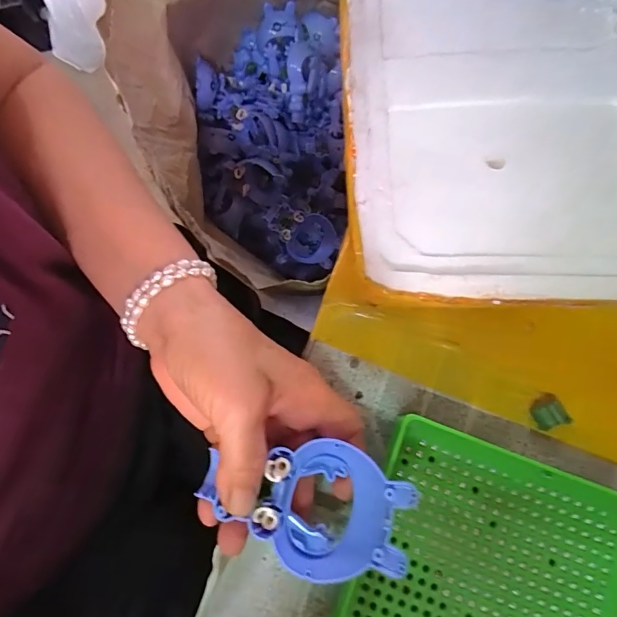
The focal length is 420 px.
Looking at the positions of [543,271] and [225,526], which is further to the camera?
[543,271]

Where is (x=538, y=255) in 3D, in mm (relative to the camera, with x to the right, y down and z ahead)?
(134, -31, 245)

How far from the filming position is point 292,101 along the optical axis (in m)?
0.54

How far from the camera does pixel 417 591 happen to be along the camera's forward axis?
0.756 ft

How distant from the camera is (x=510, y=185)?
25.8cm

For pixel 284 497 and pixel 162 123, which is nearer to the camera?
pixel 284 497

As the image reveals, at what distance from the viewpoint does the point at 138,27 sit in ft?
1.32

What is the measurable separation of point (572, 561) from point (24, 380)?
31.5 centimetres

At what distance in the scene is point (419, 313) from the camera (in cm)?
26.4

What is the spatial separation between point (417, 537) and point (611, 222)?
8.58 inches

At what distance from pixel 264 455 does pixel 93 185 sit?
7.06 inches

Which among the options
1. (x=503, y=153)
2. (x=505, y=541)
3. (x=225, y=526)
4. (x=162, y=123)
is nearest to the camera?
(x=225, y=526)

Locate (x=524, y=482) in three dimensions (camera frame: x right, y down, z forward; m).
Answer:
(0.123, 0.099, 0.241)

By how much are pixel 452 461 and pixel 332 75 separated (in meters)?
0.51

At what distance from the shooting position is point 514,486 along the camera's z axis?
24.0 centimetres

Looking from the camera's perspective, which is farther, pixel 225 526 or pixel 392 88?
pixel 392 88

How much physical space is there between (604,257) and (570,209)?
0.115 feet

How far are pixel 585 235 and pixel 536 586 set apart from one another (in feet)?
0.66

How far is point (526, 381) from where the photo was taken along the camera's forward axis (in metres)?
0.27

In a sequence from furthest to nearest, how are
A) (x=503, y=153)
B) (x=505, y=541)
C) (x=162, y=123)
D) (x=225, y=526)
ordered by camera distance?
1. (x=162, y=123)
2. (x=503, y=153)
3. (x=505, y=541)
4. (x=225, y=526)

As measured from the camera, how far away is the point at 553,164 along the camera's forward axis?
26.1 centimetres

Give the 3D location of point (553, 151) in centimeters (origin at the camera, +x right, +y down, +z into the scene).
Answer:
(15.3, -9.8, 26.3)

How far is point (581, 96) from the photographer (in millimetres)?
265
